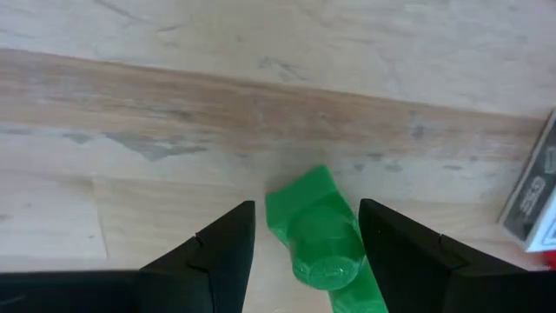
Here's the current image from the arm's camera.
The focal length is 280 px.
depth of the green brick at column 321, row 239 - 10 cm
